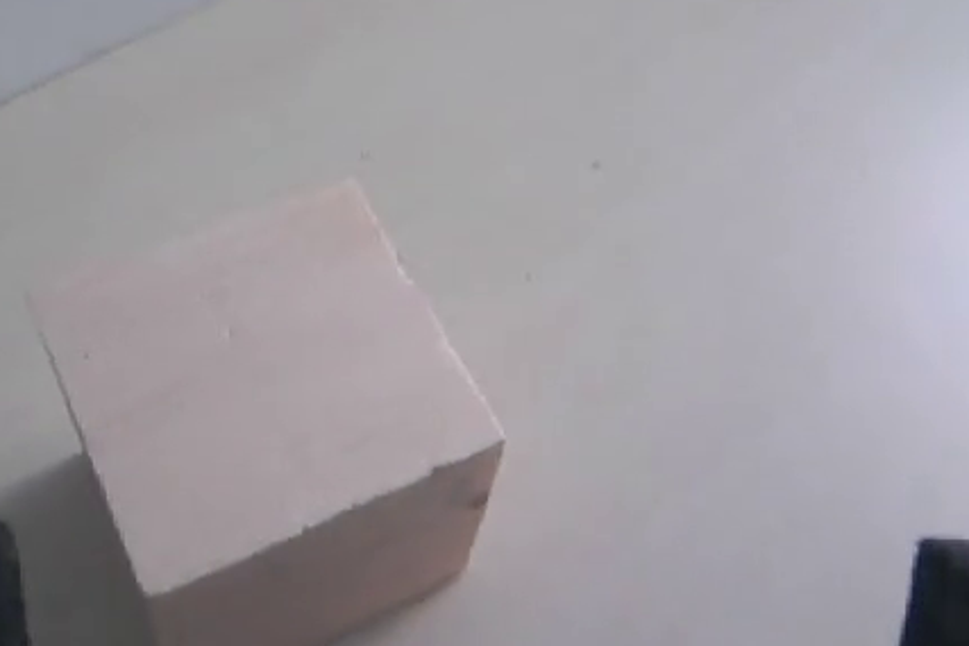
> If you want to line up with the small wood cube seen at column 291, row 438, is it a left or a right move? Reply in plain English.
Compared with the jaws, the small wood cube seen at column 291, row 438 is off to the left.
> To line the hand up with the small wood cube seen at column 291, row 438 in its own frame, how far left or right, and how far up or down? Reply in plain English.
The alignment correction needed for the small wood cube seen at column 291, row 438 in the gripper frame is 37 millimeters to the left and 32 millimeters down.
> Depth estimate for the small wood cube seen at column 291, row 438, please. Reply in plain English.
In this image, the depth of the small wood cube seen at column 291, row 438 is roughly 229 millimeters.
